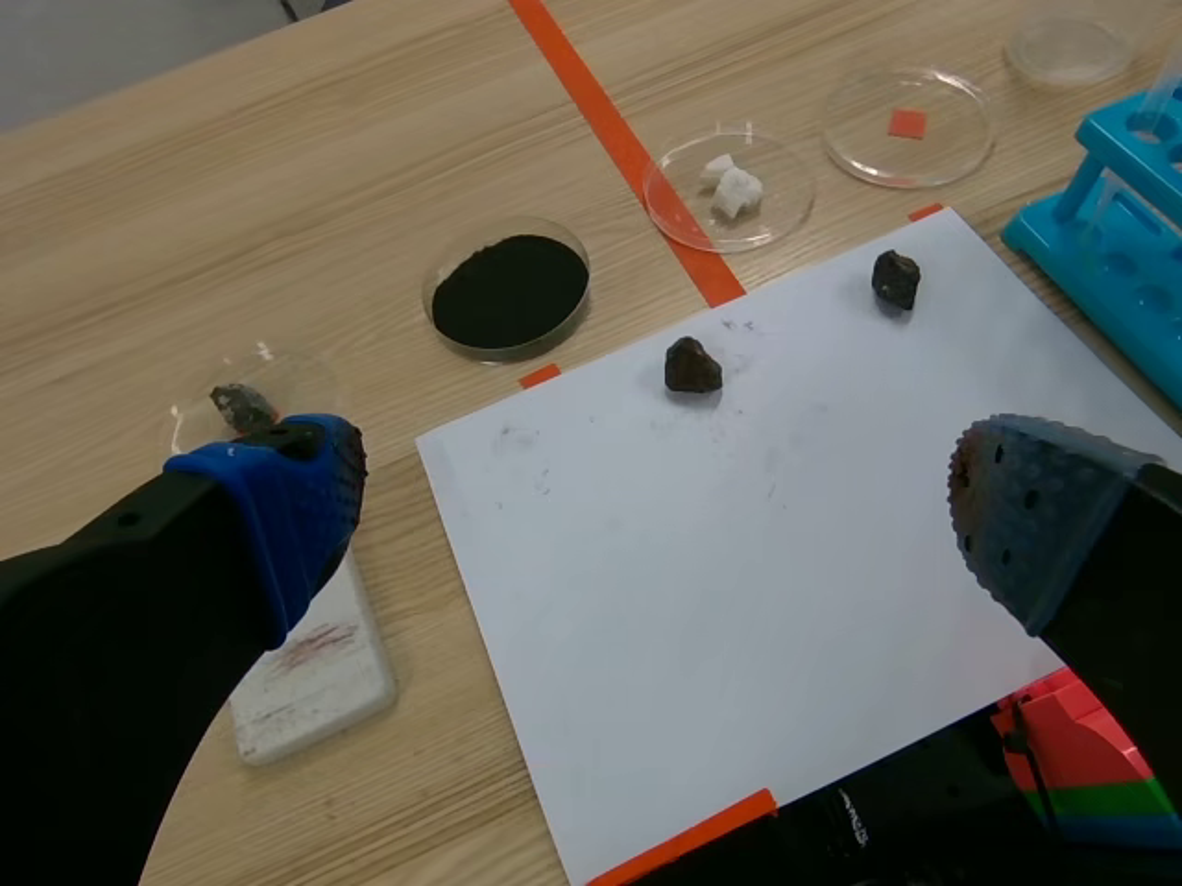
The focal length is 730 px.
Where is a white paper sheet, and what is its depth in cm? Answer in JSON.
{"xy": [728, 604], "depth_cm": 29.6}
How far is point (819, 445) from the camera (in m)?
0.324
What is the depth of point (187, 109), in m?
0.512
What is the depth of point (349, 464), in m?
0.110
